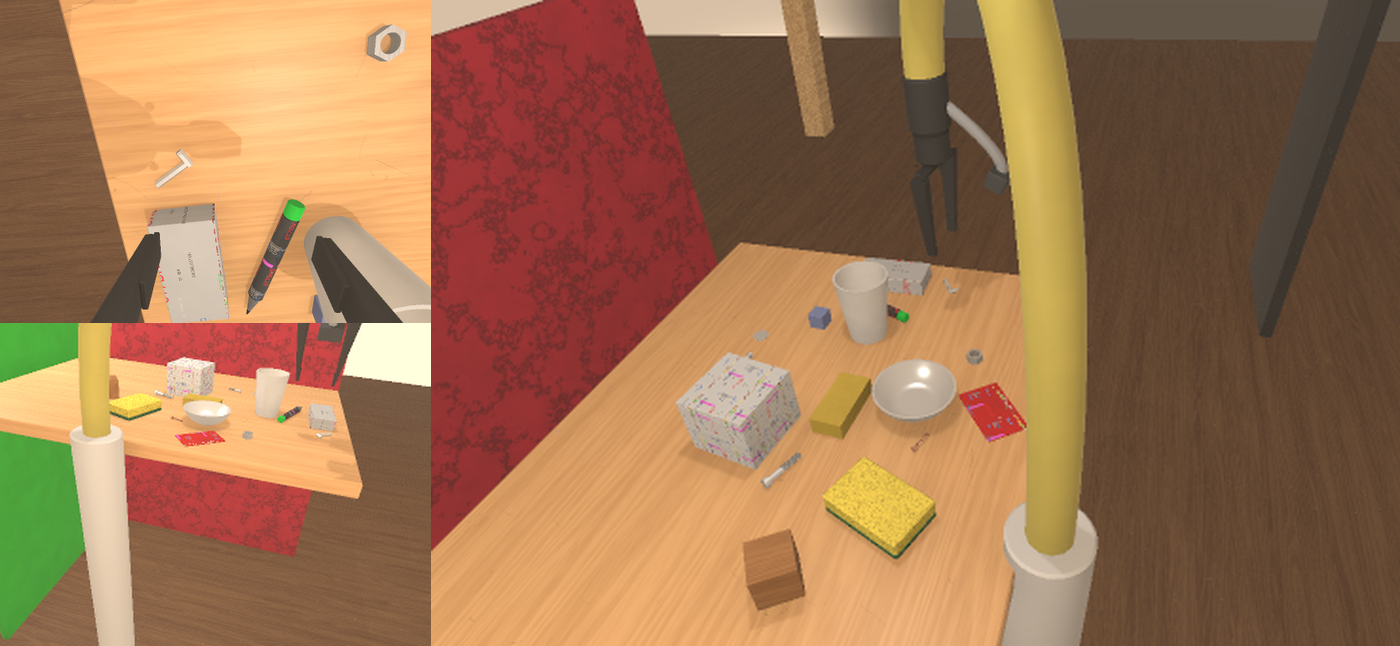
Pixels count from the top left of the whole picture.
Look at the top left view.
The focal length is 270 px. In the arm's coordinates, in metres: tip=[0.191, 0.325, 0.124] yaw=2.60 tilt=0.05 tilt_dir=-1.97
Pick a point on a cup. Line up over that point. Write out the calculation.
Cup: at (375, 269)
Going straight down, the gripper lands at: (226, 155)
Offset right in the image ≈ 0.091 m
Offset up in the image ≈ -0.046 m
Image right, in the arm's axes = (cos(yaw), sin(yaw)) = (cos(2.60), sin(2.60)) = (-0.857, 0.516)
Image up, in the arm's axes = (-sin(yaw), cos(yaw)) = (-0.516, -0.857)
Move = offset right × image right + offset up × image up = 0.091 × (-0.857, 0.516) + (-0.046) × (-0.516, -0.857) = (-0.054, 0.086) m
Goal = tip + move = (0.191, 0.325) + (-0.054, 0.086) = (0.137, 0.411) m
Length of the move = √((-0.054)² + 0.086²) = 0.102 m
Lined up to begin with (within 0.02 m)? 0.102 ≥ 0.02, so no
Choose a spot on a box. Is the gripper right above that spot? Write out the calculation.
Box: at (191, 263)
Going straight down, the gripper lands at: (226, 155)
Offset right in the image ≈ -0.026 m
Offset up in the image ≈ -0.085 m
Image right, in the arm's axes = (cos(yaw), sin(yaw)) = (cos(2.60), sin(2.60)) = (-0.857, 0.516)
Image up, in the arm's axes = (-sin(yaw), cos(yaw)) = (-0.516, -0.857)
Move = offset right × image right + offset up × image up = -0.026 × (-0.857, 0.516) + (-0.085) × (-0.516, -0.857) = (0.066, 0.059) m
Goal = tip + move = (0.191, 0.325) + (0.066, 0.059) = (0.257, 0.384) m
Length of the move = √(0.066² + 0.059²) = 0.089 m
Lined up (within 0.02 m)? 0.089 ≥ 0.02, so no
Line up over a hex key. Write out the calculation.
Hex key: at (175, 170)
Going straight down, the gripper lands at: (226, 155)
Offset right in the image ≈ -0.040 m
Offset up in the image ≈ -0.011 m
Image right, in the arm's axes = (cos(yaw), sin(yaw)) = (cos(2.60), sin(2.60)) = (-0.857, 0.516)
Image up, in the arm's axes = (-sin(yaw), cos(yaw)) = (-0.516, -0.857)
Move = offset right × image right + offset up × image up = -0.040 × (-0.857, 0.516) + (-0.011) × (-0.516, -0.857) = (0.040, -0.011) m
Goal = tip + move = (0.191, 0.325) + (0.040, -0.011) = (0.231, 0.314) m
Length of the move = √(0.040² + (-0.011)²) = 0.041 m
Lined up to begin with (within 0.02 m)? 0.041 ≥ 0.02, so no
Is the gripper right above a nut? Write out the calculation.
Nut: at (395, 45)
Going straight down, the gripper lands at: (226, 155)
Offset right in the image ≈ 0.108 m
Offset up in the image ≈ 0.085 m
Image right, in the arm's axes = (cos(yaw), sin(yaw)) = (cos(2.60), sin(2.60)) = (-0.857, 0.516)
Image up, in the arm's axes = (-sin(yaw), cos(yaw)) = (-0.516, -0.857)
Move = offset right × image right + offset up × image up = 0.108 × (-0.857, 0.516) + 0.085 × (-0.516, -0.857) = (-0.136, -0.017) m
Goal = tip + move = (0.191, 0.325) + (-0.136, -0.017) = (0.055, 0.308) m
Length of the move = √((-0.136)² + (-0.017)²) = 0.137 m
Lined up (within 0.02 m)? 0.137 ≥ 0.02, so no
